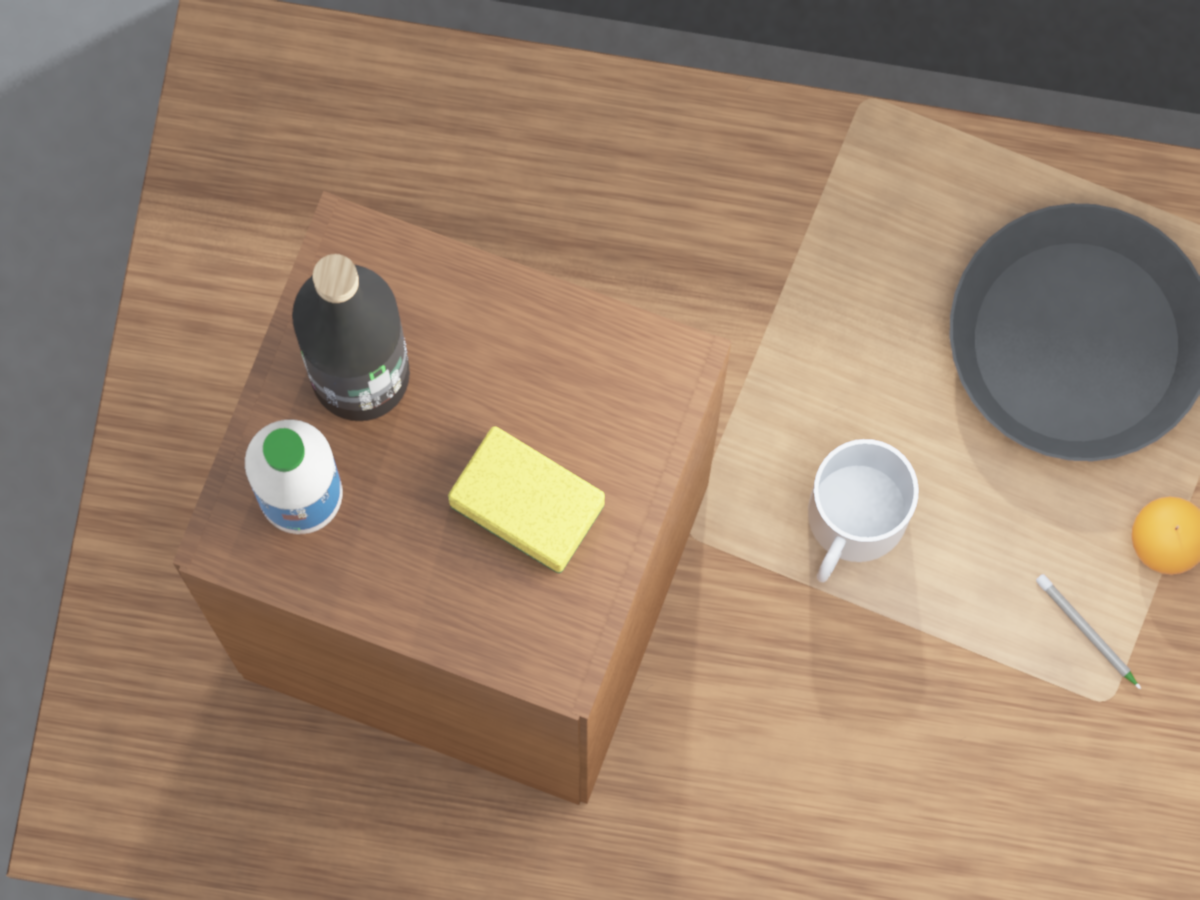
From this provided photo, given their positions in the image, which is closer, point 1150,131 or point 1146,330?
point 1146,330

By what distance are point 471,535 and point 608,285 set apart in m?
0.670

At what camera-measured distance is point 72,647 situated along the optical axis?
3.472 metres

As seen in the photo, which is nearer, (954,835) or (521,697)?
(521,697)

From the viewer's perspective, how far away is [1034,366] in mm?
3523

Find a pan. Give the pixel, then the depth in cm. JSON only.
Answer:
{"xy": [1079, 332], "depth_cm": 352.9}

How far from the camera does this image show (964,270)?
349.9cm

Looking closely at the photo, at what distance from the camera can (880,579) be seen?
3487mm

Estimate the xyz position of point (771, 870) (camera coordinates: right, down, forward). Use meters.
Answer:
(0.153, 0.374, 3.434)

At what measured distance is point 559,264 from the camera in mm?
3546

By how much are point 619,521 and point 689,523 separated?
0.490m

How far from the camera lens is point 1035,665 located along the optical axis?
347.1 centimetres

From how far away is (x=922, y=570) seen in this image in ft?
11.445

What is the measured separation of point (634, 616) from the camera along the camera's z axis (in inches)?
119.12

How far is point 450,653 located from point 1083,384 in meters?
0.859

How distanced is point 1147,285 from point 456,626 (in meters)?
0.926

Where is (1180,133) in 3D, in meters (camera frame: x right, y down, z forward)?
(0.633, -0.345, 4.212)

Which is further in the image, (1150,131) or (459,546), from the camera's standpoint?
(1150,131)
